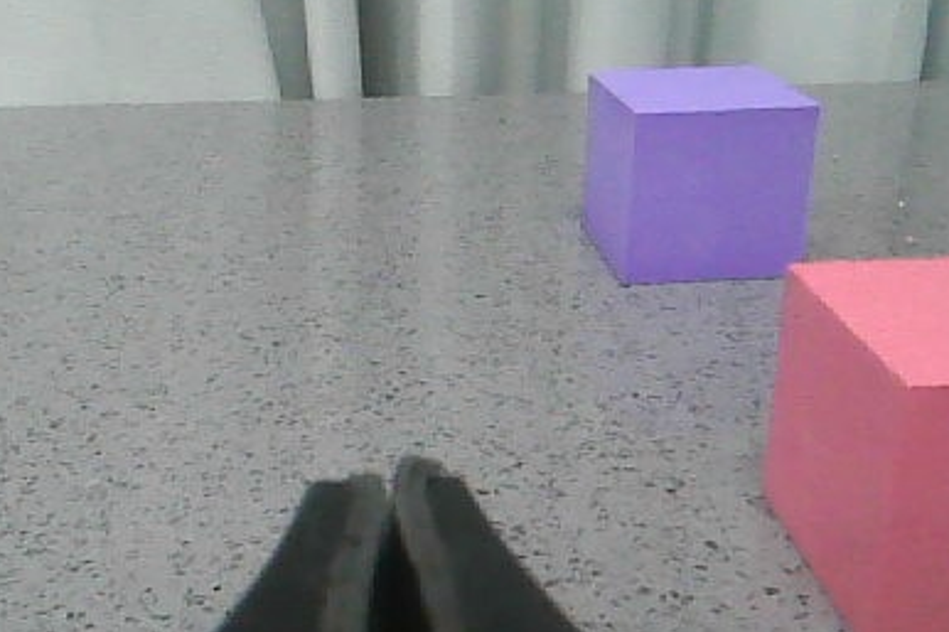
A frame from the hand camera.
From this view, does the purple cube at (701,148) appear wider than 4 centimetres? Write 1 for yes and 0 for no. 1
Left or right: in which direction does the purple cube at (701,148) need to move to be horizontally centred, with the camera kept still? left
